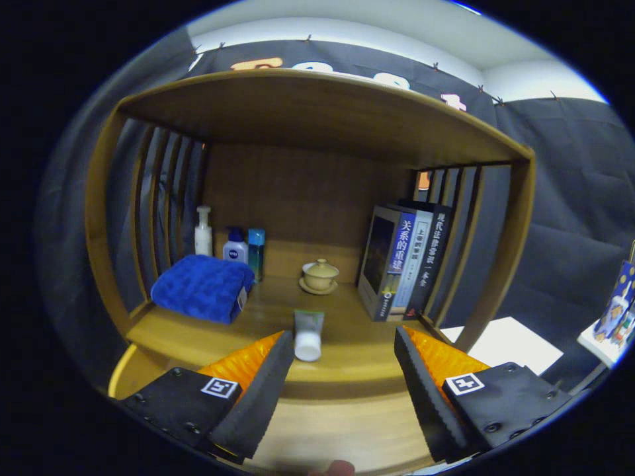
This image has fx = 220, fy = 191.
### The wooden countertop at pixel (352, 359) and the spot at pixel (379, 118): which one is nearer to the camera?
spot at pixel (379, 118)

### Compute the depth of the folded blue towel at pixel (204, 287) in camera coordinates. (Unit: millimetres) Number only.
347

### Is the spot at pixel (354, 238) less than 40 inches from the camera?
yep

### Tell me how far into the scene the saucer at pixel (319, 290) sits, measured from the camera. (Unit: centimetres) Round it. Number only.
50

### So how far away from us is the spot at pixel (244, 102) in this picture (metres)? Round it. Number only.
0.22

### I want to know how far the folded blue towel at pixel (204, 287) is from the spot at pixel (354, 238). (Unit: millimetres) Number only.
387

